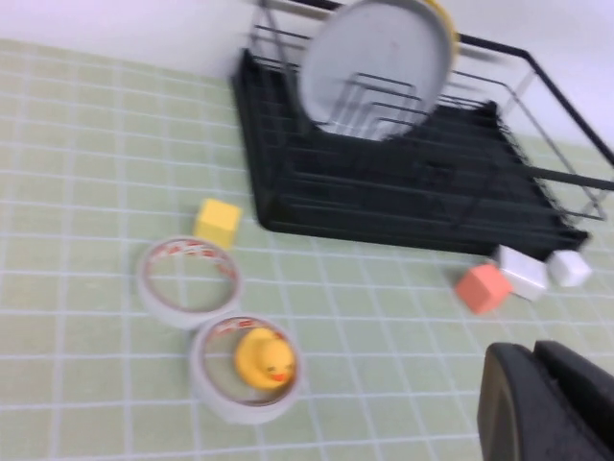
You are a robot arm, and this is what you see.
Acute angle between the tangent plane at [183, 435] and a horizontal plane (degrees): 0
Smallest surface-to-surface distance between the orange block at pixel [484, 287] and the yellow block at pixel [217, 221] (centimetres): 24.8
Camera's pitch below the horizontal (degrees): 40
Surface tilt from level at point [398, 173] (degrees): 2
